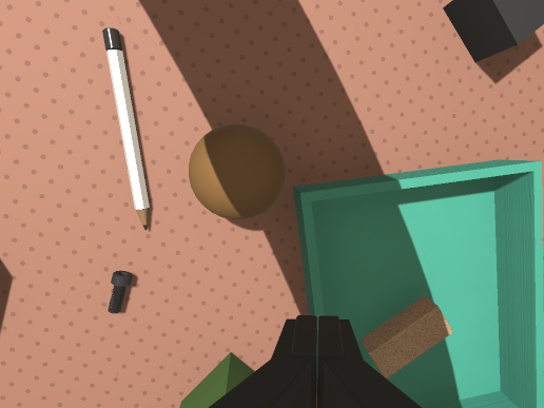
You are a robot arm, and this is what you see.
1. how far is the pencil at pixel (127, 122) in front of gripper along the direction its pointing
0.122 meters
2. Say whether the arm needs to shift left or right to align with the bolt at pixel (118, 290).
Left
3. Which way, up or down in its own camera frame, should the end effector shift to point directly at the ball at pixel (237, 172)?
Up
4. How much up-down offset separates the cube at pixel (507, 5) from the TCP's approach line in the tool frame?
Up by 0.154 meters
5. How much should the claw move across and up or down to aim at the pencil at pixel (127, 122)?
Left by 0.121 meters; up by 0.085 meters
